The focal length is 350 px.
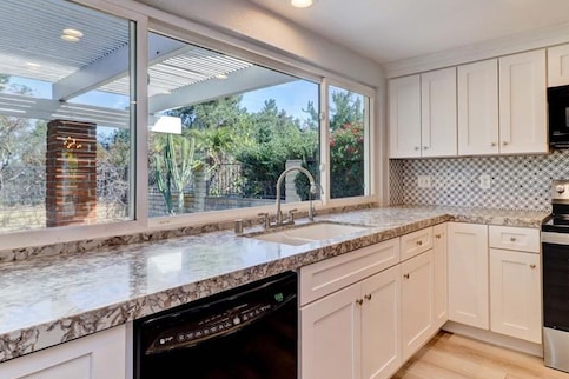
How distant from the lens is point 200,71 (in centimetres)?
196

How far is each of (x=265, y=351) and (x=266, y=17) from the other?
181 cm

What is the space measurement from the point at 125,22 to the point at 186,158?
2.29ft

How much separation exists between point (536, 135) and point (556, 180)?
402 millimetres

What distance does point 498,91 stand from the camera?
2620mm

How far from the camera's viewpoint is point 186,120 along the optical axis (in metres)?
1.90

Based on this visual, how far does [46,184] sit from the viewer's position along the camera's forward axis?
1.40 meters

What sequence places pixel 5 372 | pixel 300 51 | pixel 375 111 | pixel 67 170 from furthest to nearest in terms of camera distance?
pixel 375 111, pixel 300 51, pixel 67 170, pixel 5 372

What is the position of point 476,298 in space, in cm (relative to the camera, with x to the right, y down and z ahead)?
(138, 78, 251)

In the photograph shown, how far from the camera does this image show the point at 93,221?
4.96ft

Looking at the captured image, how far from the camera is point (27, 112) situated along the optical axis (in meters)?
1.35

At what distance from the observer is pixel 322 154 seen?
2.75 meters

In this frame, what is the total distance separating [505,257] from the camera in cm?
237

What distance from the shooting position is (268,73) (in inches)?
91.4

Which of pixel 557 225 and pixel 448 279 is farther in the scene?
pixel 448 279

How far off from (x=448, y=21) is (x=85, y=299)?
251 cm

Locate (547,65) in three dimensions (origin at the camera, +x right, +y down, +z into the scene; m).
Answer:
(1.87, -0.89, 2.41)

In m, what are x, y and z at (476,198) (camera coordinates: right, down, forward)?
(1.69, 0.07, 3.04)

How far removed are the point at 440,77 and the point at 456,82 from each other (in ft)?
0.49

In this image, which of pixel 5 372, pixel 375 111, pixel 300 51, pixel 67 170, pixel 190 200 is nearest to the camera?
pixel 5 372

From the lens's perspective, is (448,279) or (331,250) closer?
(331,250)

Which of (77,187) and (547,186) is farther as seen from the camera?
(547,186)

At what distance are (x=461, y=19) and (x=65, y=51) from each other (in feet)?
7.43
